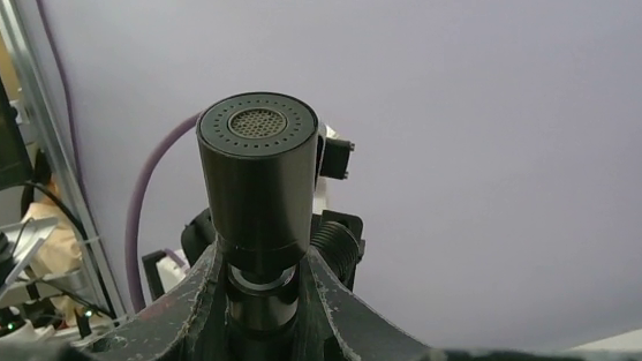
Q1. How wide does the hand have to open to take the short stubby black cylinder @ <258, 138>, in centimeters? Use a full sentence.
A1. To grasp the short stubby black cylinder @ <258, 138>, the gripper must open about 2.7 cm.

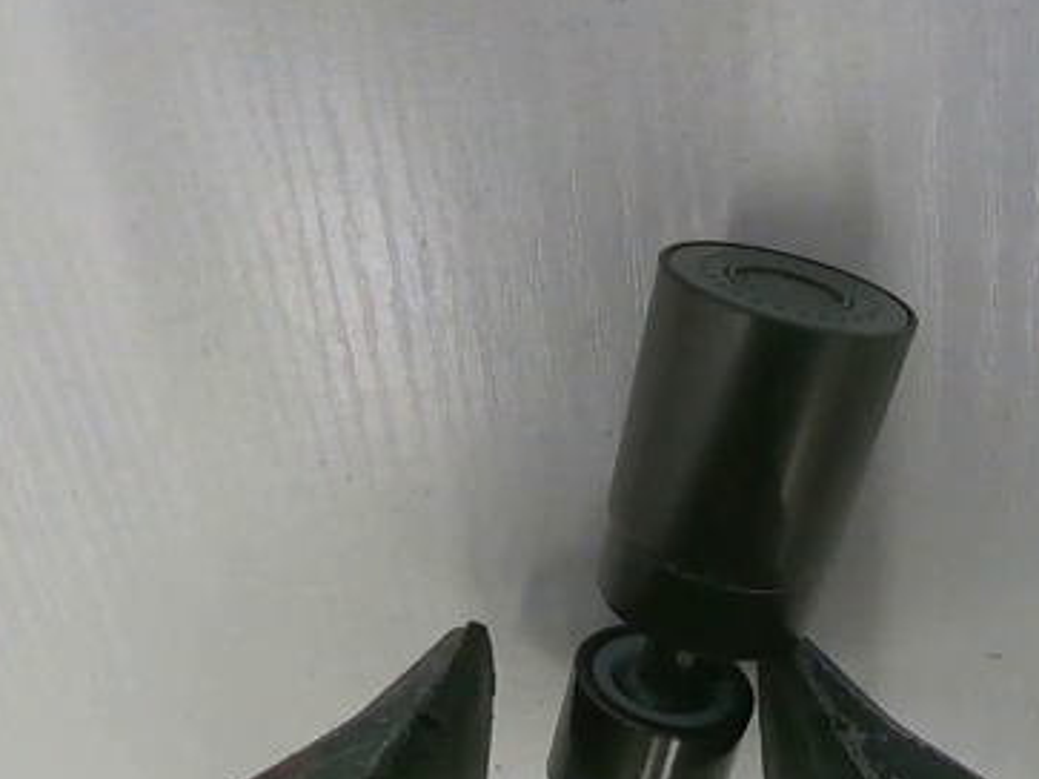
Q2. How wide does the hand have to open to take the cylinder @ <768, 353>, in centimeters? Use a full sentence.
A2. To grasp the cylinder @ <768, 353>, the gripper must open about 2.6 cm.

